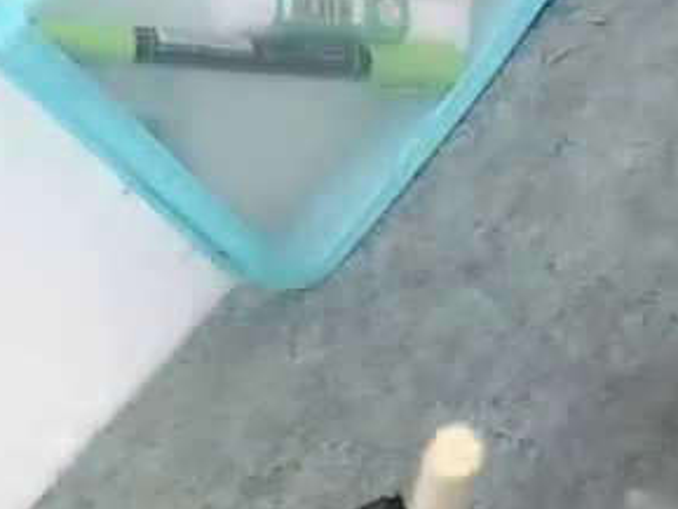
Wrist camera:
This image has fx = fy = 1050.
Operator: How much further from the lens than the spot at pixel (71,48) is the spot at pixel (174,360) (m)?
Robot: Roughly 0.049 metres.
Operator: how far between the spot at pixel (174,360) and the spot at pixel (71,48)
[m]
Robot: Straight line: 0.104 metres.
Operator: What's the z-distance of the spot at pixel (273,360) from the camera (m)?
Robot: 0.332 metres from the camera.
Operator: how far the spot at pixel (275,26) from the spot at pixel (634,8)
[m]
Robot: Close to 0.117 metres.
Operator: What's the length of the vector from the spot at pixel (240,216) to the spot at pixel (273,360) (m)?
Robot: Around 0.046 metres.
